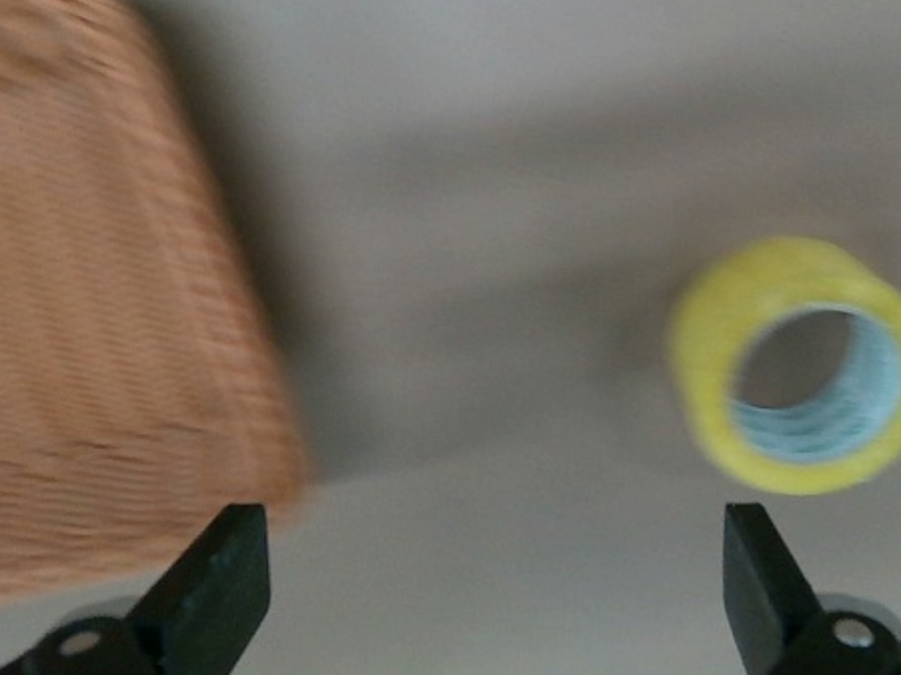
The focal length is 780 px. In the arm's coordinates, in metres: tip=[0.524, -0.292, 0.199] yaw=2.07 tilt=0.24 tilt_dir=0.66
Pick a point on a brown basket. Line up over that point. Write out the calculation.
Brown basket: pixel (93, 399)
Where the gripper would land: (505, 222)
Offset right in the picture: about -0.198 m
Offset up in the picture: about -0.080 m
Picture right, in the arm's axes = (cos(yaw), sin(yaw)) = (cos(2.07), sin(2.07)) = (-0.479, 0.878)
Picture up, in the arm's axes = (-sin(yaw), cos(yaw)) = (-0.878, -0.479)
Move = offset right * picture right + offset up * picture up = -0.198 * (-0.479, 0.878) + (-0.080) * (-0.878, -0.479) = (0.165, -0.136) m
Goal = tip + move = (0.524, -0.292) + (0.165, -0.136) = (0.689, -0.428) m
Distance to move = sqrt(0.165^2 + (-0.136)^2) = 0.214 m
Already lined up (within 0.02 m)? 0.214 >= 0.02, so no
